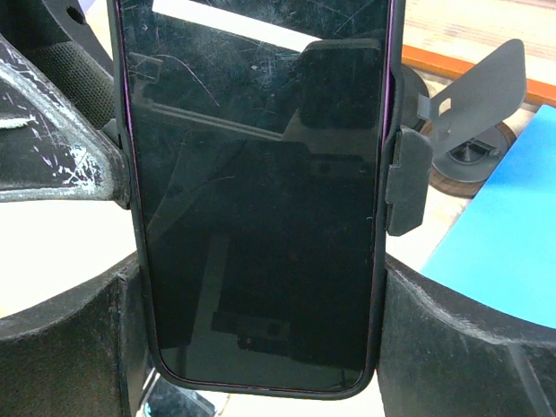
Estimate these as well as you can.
Report the point-to-point distance between pixel (377, 368) and pixel (355, 201). [mm] 56
Find the distance between pixel (491, 253) and the camera. [mm] 349
Determine the distance from pixel (397, 395) to pixel (278, 221). [mm] 58
distance from camera to pixel (207, 26), in mm? 97
does pixel (355, 201) sit further than 200 mm away from the lens
Yes or no? no
What is the true 3D distance from pixel (350, 134) to pixel (491, 253), in mm? 306
Looking at this photo, what's the depth of pixel (278, 221), in mm? 110
